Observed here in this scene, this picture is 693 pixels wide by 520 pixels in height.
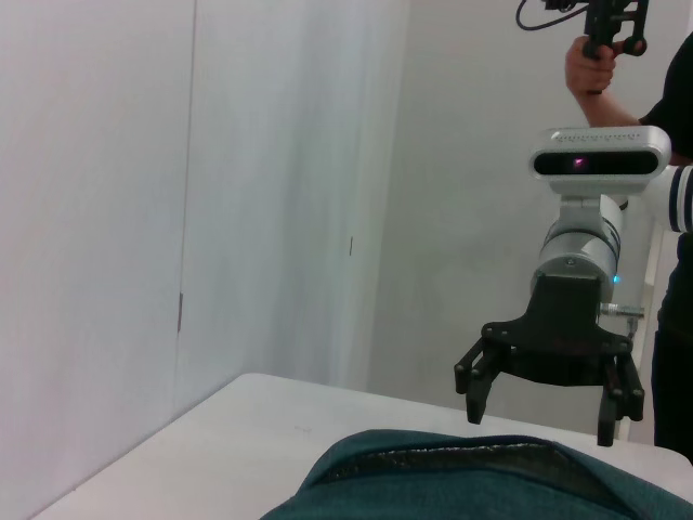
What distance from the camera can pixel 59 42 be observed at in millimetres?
486

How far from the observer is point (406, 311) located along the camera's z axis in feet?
5.904

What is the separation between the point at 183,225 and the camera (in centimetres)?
69.8

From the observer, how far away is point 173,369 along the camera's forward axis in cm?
72.4

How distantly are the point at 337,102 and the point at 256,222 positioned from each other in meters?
0.389

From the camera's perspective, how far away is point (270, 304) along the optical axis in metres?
0.992

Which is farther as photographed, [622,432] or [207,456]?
[622,432]

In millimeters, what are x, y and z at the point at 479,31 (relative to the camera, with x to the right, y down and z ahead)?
(347, -577, 1656)

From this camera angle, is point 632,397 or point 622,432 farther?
point 622,432

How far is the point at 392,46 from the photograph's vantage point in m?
1.563

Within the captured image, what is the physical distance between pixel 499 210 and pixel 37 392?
1358mm

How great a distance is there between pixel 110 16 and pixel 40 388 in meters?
0.301

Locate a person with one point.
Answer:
(606, 66)

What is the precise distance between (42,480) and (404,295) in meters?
1.331

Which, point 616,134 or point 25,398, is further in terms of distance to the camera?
point 25,398

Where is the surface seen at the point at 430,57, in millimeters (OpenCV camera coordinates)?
(232, -528, 1702)

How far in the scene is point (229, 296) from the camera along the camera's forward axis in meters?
0.840

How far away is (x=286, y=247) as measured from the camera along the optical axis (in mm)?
1028
